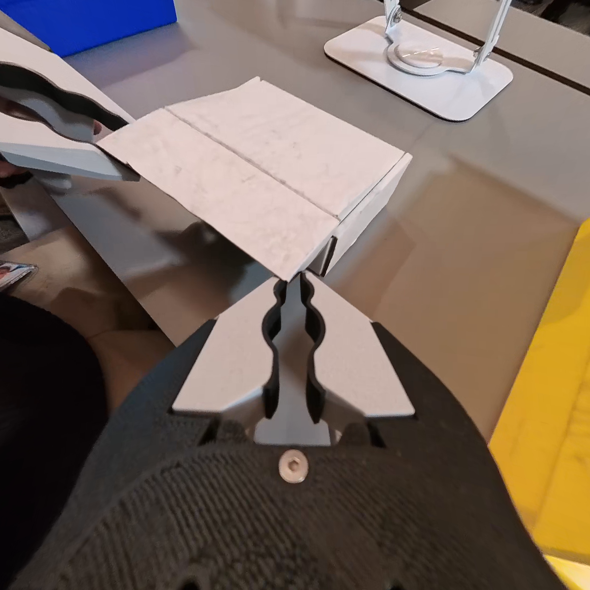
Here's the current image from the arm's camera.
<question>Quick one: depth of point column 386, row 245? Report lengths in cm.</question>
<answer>Roughly 22.0 centimeters.</answer>
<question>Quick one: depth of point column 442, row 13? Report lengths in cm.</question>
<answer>About 40.9 centimeters.</answer>
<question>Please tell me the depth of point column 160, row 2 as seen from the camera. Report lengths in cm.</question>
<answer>The depth is 33.3 centimeters.</answer>
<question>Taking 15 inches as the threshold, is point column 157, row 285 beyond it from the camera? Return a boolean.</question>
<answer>false</answer>
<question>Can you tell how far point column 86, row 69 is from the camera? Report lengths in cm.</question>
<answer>That's 30.4 centimeters.</answer>
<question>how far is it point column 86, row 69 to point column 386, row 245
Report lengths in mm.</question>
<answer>About 419 millimeters apart.</answer>
